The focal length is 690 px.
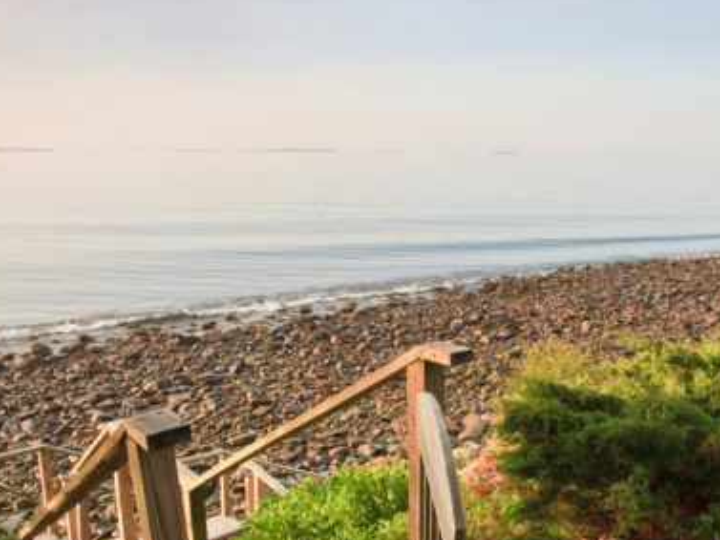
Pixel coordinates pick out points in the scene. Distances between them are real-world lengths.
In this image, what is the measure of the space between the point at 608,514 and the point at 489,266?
24.4m

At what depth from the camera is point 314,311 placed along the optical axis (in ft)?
65.9

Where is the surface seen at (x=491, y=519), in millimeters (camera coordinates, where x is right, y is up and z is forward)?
(696, -1312, 3533)

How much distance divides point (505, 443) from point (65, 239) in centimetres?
3785

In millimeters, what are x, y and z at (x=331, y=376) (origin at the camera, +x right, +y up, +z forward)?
(-467, -2058, 13560)

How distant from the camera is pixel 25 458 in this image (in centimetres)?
1093

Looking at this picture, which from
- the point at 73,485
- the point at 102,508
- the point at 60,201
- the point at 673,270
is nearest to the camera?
the point at 73,485

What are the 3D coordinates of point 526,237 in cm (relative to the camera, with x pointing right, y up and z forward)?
(855, 165, 3449)

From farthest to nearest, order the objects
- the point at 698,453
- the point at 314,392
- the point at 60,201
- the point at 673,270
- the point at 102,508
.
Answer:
1. the point at 60,201
2. the point at 673,270
3. the point at 314,392
4. the point at 102,508
5. the point at 698,453

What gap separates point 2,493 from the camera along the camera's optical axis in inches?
390

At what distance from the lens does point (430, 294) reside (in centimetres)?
2134

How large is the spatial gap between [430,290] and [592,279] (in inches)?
209

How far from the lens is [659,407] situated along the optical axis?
9.26 ft

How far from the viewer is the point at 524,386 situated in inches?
118

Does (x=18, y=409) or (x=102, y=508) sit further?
(x=18, y=409)

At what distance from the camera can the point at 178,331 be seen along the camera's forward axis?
60.6ft

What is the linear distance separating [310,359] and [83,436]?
14.5 ft

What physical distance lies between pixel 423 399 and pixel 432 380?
3.41 ft

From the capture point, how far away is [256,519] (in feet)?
16.5

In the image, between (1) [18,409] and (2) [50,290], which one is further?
(2) [50,290]

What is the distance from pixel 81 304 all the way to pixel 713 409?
2203cm

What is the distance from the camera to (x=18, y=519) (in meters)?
3.71

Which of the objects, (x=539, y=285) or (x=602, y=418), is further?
(x=539, y=285)
